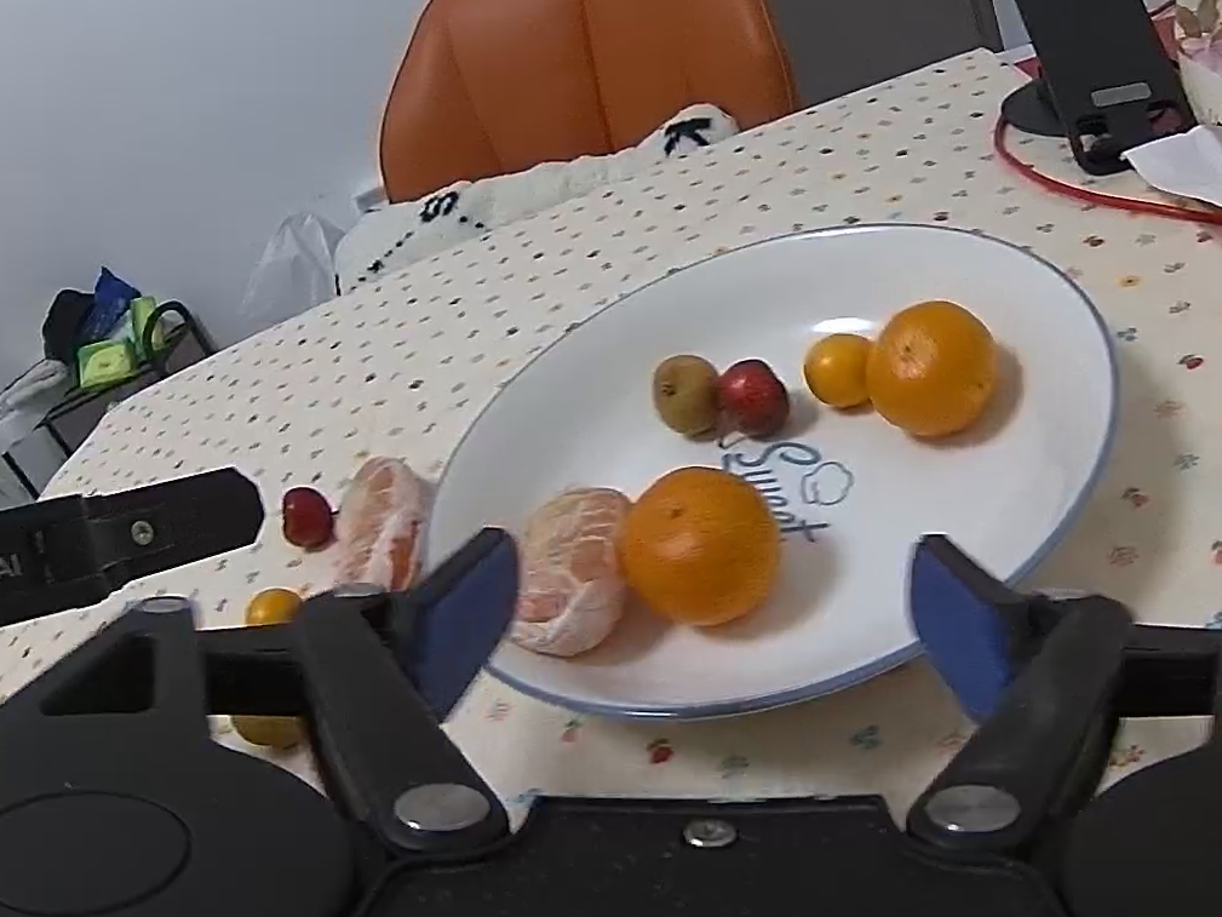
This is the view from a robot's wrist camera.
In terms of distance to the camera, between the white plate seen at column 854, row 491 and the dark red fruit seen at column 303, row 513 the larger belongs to the dark red fruit.
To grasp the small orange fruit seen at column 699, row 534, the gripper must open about 1.6 inches.
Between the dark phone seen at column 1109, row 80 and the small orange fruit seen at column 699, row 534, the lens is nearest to the small orange fruit.
